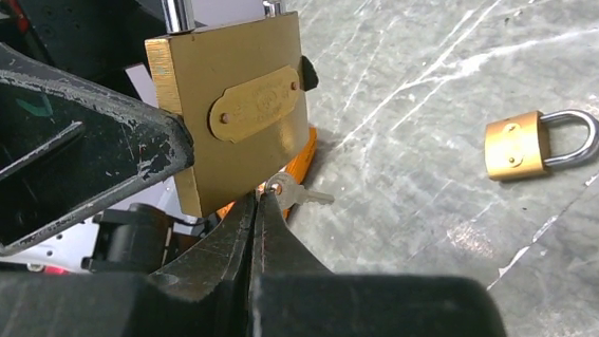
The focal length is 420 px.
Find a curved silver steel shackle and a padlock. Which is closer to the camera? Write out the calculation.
Curved silver steel shackle: pixel (588, 152), depth ≈ 21.3 cm
Padlock: pixel (518, 139), depth ≈ 23.8 cm
Depths: 21.3 < 23.8
Closer to the camera: curved silver steel shackle
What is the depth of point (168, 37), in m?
0.10
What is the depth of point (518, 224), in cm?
23.6
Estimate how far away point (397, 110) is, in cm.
34.5
